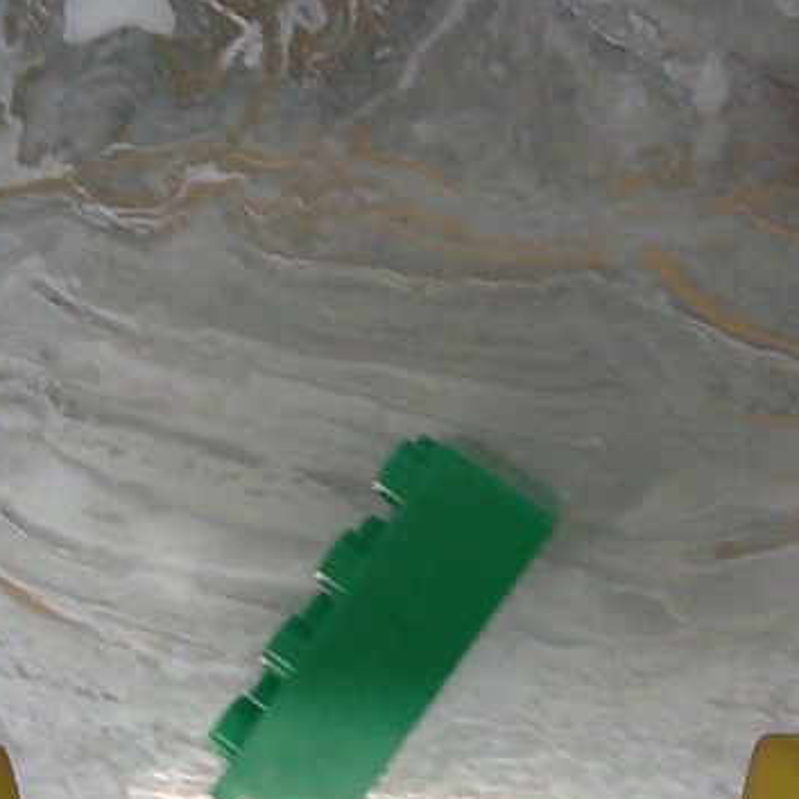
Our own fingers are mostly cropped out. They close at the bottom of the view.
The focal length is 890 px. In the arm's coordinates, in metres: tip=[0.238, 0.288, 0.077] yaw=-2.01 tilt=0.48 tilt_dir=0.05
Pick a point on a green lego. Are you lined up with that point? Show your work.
Green lego: pixel (413, 580)
Going straight down, the gripper lands at: (434, 701)
Gap right in the picture ≈ -0.003 m
Gap up in the picture ≈ 0.016 m
Picture right, in the arm's axes = (cos(yaw), sin(yaw)) = (cos(-2.01), sin(-2.01)) = (-0.425, -0.905)
Picture up, in the arm's axes = (-sin(yaw), cos(yaw)) = (0.905, -0.425)
Move = gap right × picture right + gap up × picture up = -0.003 × (-0.425, -0.905) + 0.016 × (0.905, -0.425) = (0.016, -0.004) m
Target = tip + move = (0.238, 0.288) + (0.016, -0.004) = (0.254, 0.284) m
Length of the move = √(0.016² + (-0.004)²) = 0.016 m
Lined up (within 0.02 m)? 0.016 < 0.02, so yes
